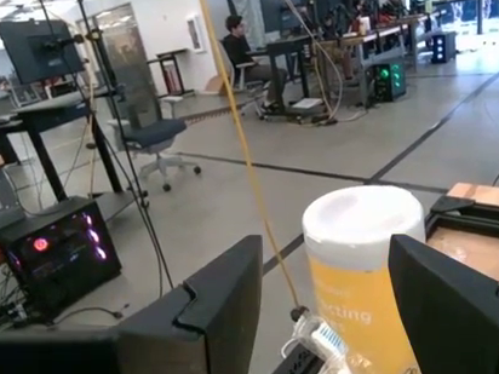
the yellow container located at (363, 275) up/down offset (gripper frame):
Down by 0.123 metres.
the yellow container located at (363, 275) side-to-side offset:
Right by 0.050 metres.
fingertips to the yellow container located at (363, 275) along approach axis:
0.170 metres.
